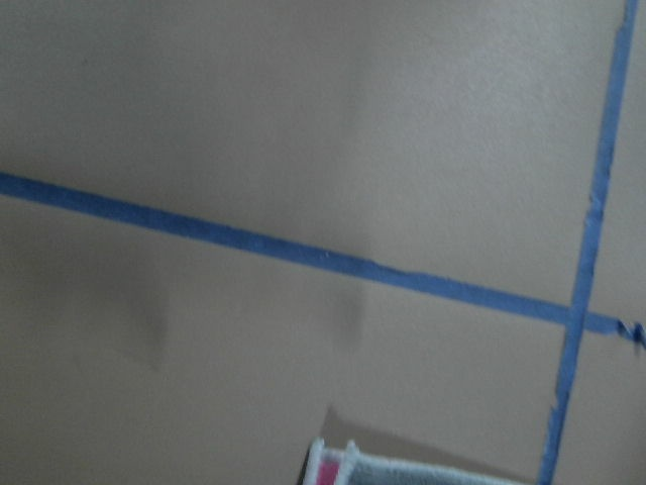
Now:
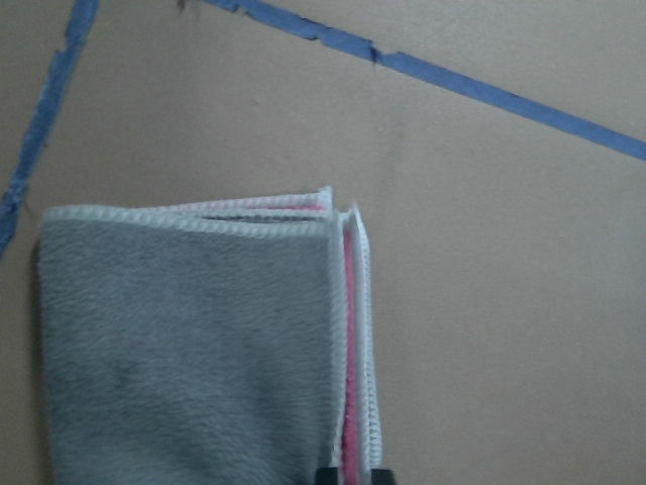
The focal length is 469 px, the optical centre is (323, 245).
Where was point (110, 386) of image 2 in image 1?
out of view
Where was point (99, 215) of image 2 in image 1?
out of view
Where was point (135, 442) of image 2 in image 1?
out of view
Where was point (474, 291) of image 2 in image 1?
out of view
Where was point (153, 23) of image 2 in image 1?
[618, 371]
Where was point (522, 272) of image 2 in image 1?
out of view
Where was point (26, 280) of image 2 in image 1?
out of view
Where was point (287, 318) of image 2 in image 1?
out of view
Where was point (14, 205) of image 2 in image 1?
out of view
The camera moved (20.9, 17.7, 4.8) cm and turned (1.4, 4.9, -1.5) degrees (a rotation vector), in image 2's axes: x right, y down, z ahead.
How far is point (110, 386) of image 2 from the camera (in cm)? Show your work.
In image 1: out of view, so can't triangulate
Depth by eye ≈ 18.3 cm
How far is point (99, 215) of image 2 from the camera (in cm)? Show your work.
In image 1: out of view, so can't triangulate
Depth by eye ≈ 19.1 cm
